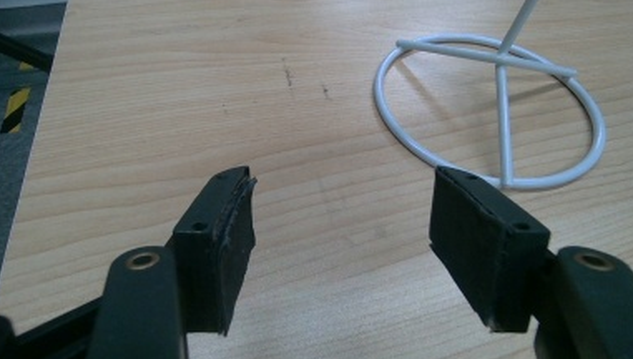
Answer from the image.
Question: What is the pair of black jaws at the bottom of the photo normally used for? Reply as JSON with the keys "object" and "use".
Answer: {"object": "gripper jaws", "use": "grasping and holding objects"}

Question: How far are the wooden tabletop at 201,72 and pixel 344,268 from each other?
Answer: around 0.157 meters

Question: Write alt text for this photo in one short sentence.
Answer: Two black gripper fingers reach over a table where a pale wire stand with a round base is standing.

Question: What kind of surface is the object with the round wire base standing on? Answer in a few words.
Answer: A light wood-grain tabletop

